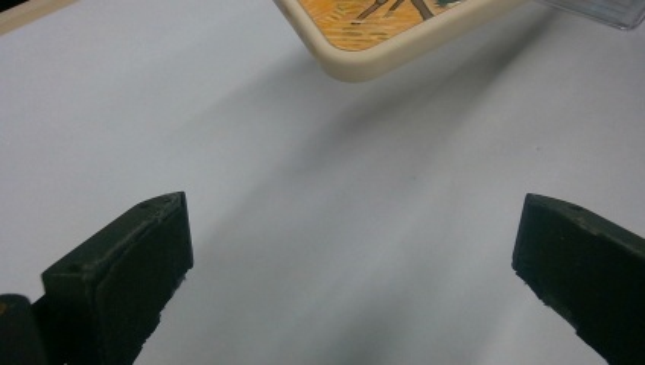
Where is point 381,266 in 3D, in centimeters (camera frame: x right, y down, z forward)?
(2.8, 4.0, 15.8)

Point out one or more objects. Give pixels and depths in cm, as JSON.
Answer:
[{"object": "case", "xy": [381, 37], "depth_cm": 10.2}]

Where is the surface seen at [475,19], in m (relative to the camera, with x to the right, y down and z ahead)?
(0.052, -0.056, 0.111)

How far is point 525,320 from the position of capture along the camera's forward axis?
143 mm

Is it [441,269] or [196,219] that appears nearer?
[441,269]

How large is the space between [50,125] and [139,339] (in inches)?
8.65

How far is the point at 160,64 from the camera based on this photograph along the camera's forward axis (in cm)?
24.5

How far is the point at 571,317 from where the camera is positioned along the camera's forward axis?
0.065 metres

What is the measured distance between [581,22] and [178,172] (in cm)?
30.6

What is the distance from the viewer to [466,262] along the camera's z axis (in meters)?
0.157

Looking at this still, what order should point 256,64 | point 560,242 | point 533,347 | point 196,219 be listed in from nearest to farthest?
1. point 560,242
2. point 533,347
3. point 196,219
4. point 256,64

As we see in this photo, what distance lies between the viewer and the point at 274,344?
14.3cm

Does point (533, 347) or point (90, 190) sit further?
point (90, 190)

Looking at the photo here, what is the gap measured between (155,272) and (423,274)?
0.393 feet

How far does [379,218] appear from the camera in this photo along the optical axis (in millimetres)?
171

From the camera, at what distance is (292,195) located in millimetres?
181

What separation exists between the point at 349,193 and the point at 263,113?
0.081 meters

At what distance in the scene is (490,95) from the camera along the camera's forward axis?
0.212 metres
